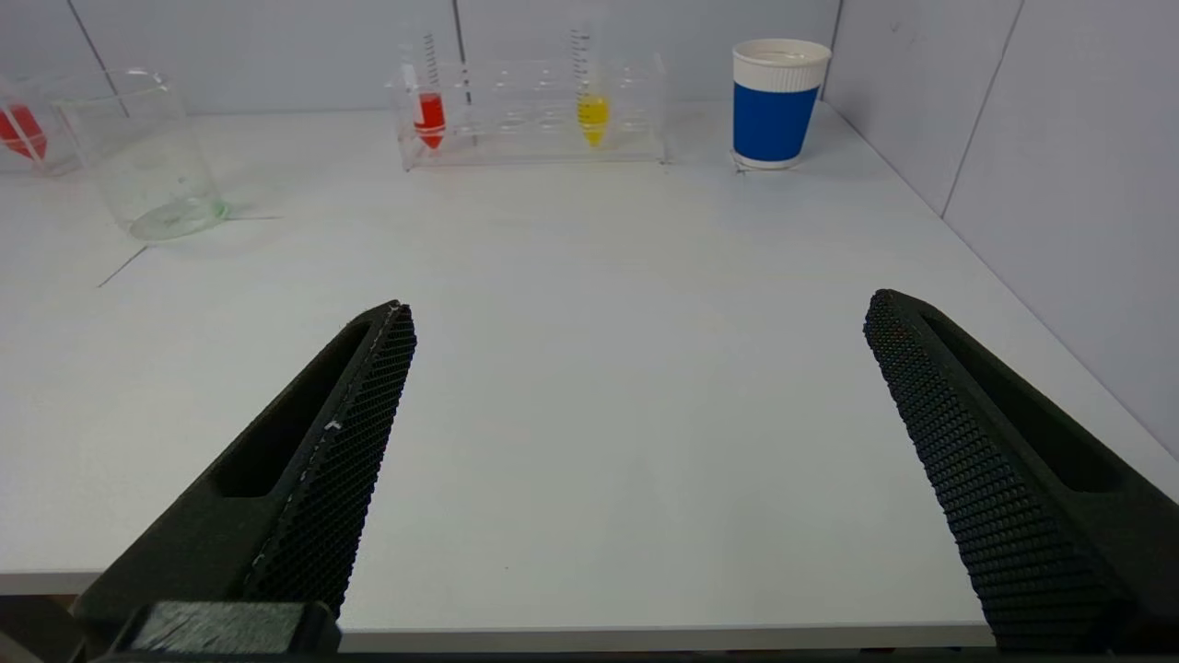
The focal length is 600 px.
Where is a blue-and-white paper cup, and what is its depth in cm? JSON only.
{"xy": [779, 65], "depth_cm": 44.8}
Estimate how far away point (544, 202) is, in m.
0.47
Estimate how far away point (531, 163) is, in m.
0.54
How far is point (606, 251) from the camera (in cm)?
41.1
